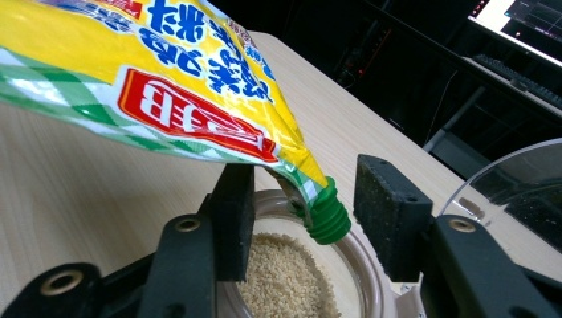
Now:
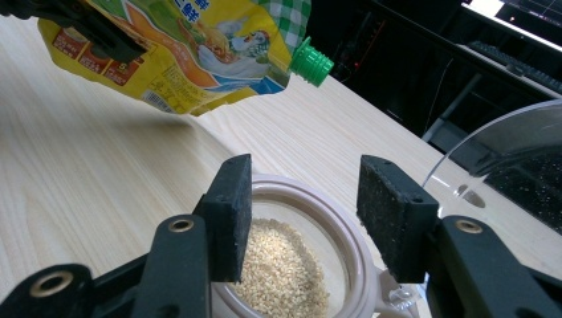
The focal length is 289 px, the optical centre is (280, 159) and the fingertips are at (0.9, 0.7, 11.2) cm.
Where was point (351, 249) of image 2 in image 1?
[369, 273]
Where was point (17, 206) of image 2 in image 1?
[25, 208]
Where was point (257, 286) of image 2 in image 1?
[271, 306]
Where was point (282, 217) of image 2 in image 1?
[295, 233]
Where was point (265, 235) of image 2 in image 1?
[279, 252]
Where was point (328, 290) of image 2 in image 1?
[339, 310]
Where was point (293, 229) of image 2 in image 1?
[304, 245]
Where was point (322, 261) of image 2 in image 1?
[334, 280]
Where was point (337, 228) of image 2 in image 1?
[353, 249]
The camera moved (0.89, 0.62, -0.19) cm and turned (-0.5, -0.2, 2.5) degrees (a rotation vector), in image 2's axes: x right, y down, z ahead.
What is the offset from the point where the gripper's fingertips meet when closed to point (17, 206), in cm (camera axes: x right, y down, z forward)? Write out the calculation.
Match in image 1: (25, 208)
Lens distortion: small, but there's too little parallax to triangulate reliably
Depth by eye ≈ 17.8 cm
Right of the camera = (x - centre x) × depth / focal length = (17 - 280) × 17.8 / 289 = -16.2 cm
Down from the camera = (y - centre y) × depth / focal length = (206 - 159) × 17.8 / 289 = 2.9 cm
From the fingertips = (right, down, depth) - fingertips = (-16.2, 2.9, 17.8) - (0.9, 0.7, 11.2) = (-17.1, 2.2, 6.6) cm
Is that point where the fingertips would close? no
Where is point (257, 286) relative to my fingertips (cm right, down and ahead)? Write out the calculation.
Match in image 1: (271, 306)
Lens distortion: small
With the camera's turn undone = (271, 306) rotated by (0.5, 0.2, -2.5) degrees = (278, 303)
Parallax in x = 278 - 257 = 21 px
Pixels from centre = 278 - 280 = -2 px
Depth = (focal length × move right - pixels from centre × move ahead) / parallax = (289 × 0.89 - (-2) × (-0.19)) / 21 = (257.21 - 0.38) / 21 = 256.83 / 21 = 12.2 cm
Right of the camera = (x - centre x) × depth / focal length = (257 - 280) × 12.2 / 289 = -1.0 cm
Down from the camera = (y - centre y) × depth / focal length = (286 - 159) × 12.2 / 289 = 5.4 cm
From the fingertips = (right, down, depth) - fingertips = (-1.0, 5.4, 12.2) - (0.9, 0.7, 11.2) = (-1.9, 4.7, 1.0) cm
Is that point where the fingertips would close? no
